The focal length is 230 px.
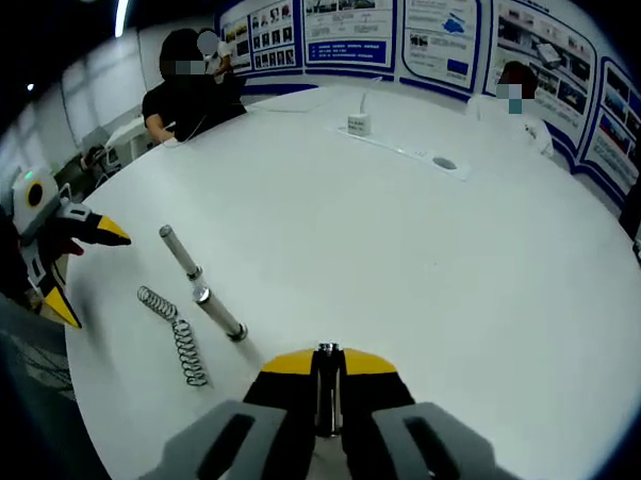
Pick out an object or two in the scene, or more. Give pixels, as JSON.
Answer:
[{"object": "pin", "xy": [326, 384]}]

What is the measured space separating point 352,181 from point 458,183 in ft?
0.518

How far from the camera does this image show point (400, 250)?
19.4 cm

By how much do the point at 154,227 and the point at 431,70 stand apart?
7.112 ft

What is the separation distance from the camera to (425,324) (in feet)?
0.475

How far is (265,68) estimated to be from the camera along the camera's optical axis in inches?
101.90

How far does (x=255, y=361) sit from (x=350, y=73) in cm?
260.2

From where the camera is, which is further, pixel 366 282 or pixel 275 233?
pixel 275 233

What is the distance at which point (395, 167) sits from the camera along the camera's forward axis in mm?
299

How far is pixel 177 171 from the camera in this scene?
343 millimetres

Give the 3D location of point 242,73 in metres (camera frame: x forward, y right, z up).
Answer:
(2.963, -1.400, 2.908)

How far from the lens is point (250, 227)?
224mm

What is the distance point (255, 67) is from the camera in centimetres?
269.5

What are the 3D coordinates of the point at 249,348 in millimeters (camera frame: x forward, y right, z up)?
(139, -50, -76)

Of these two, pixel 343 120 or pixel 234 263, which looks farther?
pixel 343 120

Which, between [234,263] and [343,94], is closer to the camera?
[234,263]

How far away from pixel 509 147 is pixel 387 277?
625 mm

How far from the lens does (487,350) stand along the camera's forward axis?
121mm
